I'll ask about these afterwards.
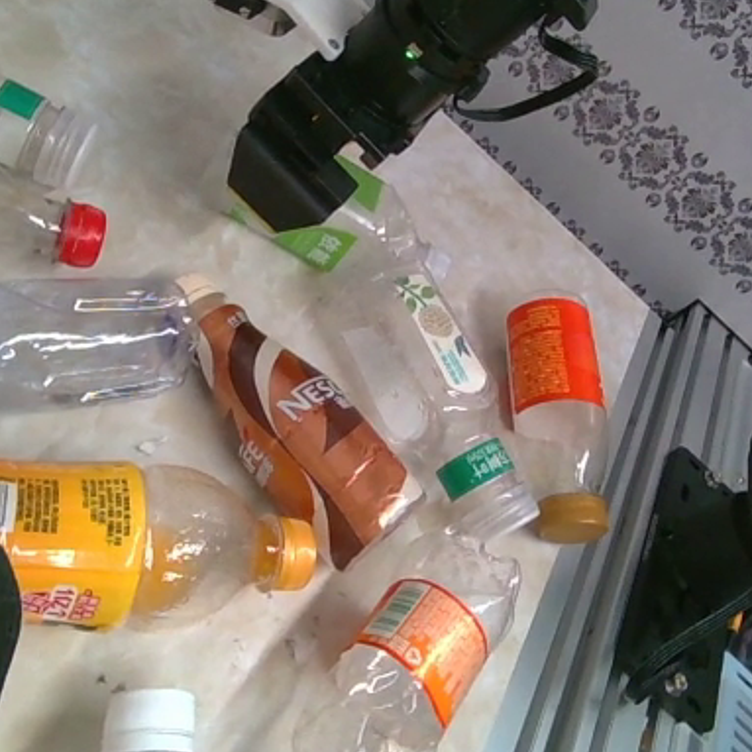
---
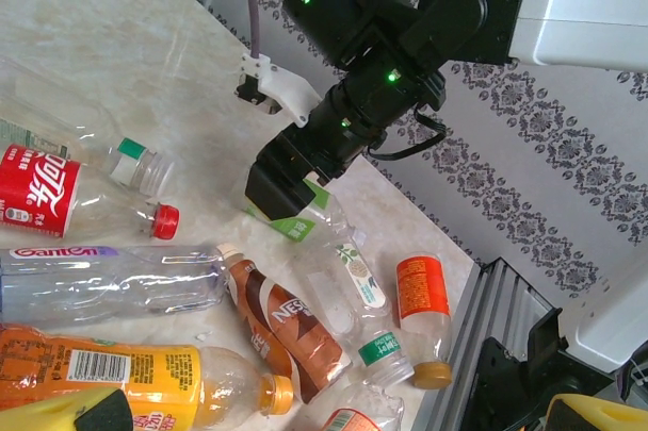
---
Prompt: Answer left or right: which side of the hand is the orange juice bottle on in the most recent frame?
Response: Left

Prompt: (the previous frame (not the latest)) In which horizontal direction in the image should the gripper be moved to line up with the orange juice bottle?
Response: Left

